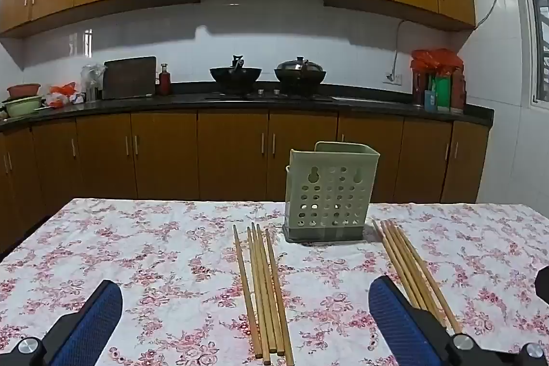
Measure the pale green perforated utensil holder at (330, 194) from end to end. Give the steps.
Actual size: about 15.8 cm
Edge pixels: (328, 241), (334, 142)
Apparent size = sqrt((334 - 328)^2 + (241 - 142)^2) = 99 px
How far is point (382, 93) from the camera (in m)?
1.989
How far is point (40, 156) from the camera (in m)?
1.602
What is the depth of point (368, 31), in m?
1.840
